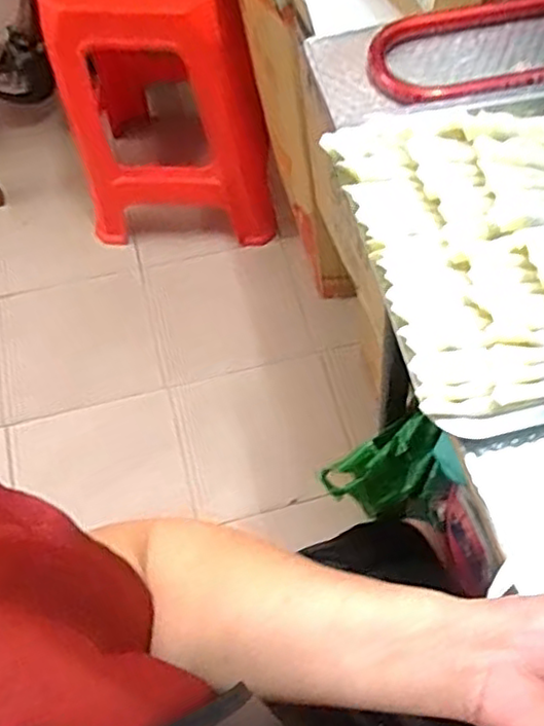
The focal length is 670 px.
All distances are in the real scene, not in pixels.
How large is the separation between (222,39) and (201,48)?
0.129 feet

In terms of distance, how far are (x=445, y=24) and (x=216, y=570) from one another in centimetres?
53.5

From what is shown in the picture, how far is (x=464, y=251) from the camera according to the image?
478 millimetres

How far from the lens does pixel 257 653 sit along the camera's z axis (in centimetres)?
32.2

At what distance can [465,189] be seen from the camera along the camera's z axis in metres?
0.503

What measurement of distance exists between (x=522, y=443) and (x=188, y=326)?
1.089m

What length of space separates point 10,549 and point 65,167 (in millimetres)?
1483

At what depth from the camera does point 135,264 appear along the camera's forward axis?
5.095ft

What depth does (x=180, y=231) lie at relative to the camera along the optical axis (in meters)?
1.574

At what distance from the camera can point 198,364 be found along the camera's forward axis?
1.407m

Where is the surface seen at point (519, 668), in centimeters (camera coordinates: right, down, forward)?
(10.8, 13.4, 26.2)

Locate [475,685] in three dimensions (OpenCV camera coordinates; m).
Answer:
(0.091, 0.144, 0.268)

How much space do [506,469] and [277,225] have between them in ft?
3.876

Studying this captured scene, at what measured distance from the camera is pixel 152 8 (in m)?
1.196

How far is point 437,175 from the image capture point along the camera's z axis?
1.667 ft

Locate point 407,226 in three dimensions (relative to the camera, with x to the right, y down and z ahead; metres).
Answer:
(0.100, -0.090, 0.488)

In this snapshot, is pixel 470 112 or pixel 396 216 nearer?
pixel 396 216

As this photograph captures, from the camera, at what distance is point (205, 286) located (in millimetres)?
1517

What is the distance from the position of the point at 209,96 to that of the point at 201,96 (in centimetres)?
1.6
